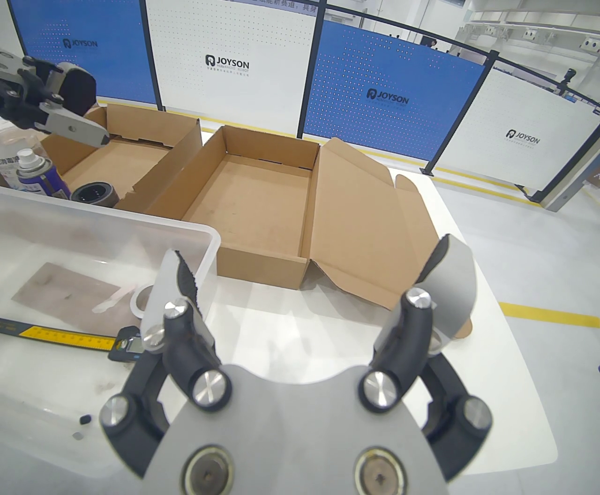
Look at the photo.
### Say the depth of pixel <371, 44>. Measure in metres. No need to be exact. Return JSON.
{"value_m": 1.7}

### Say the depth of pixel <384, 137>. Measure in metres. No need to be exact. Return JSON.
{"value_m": 2.3}

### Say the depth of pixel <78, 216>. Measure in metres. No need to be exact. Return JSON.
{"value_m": 0.2}

